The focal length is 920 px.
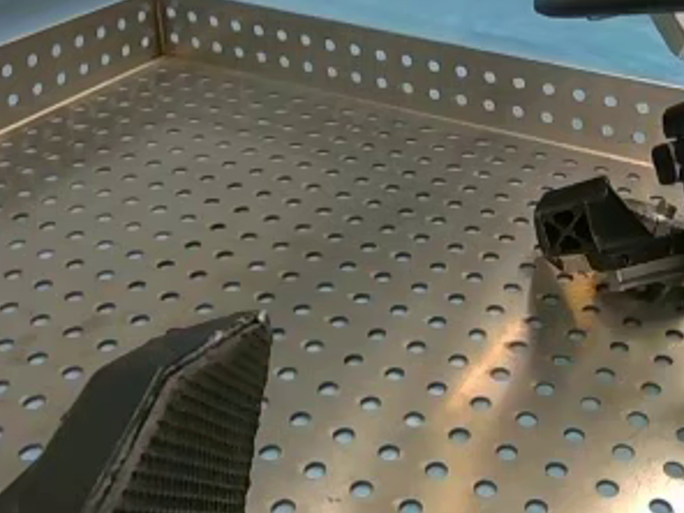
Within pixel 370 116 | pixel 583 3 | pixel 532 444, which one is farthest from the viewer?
pixel 370 116

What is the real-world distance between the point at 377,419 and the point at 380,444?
1.1 centimetres

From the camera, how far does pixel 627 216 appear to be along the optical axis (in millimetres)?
298

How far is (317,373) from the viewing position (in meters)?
0.293

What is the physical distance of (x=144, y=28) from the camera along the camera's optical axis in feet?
1.658

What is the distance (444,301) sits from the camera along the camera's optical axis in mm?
321

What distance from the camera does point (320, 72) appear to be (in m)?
0.469

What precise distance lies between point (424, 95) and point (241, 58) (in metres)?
0.108

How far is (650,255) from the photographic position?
0.290 m

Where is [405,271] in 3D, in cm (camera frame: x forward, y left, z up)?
(33.6, -2.4, -0.5)

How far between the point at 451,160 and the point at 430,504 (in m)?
0.197

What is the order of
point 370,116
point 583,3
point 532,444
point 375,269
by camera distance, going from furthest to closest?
1. point 370,116
2. point 375,269
3. point 532,444
4. point 583,3

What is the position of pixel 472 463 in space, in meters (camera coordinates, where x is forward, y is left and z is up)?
(0.256, -0.037, -0.058)

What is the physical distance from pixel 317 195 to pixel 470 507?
0.172m

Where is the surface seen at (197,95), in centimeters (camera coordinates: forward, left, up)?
(46.9, 7.1, 8.1)

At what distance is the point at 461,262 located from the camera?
1.119 ft

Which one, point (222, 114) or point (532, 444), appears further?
point (222, 114)

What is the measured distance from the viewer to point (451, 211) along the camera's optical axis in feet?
1.218

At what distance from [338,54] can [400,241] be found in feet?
0.474

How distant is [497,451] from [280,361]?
0.078 m

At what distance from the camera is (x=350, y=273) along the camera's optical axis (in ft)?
1.098

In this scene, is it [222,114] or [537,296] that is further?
[222,114]

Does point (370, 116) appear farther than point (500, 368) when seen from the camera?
Yes
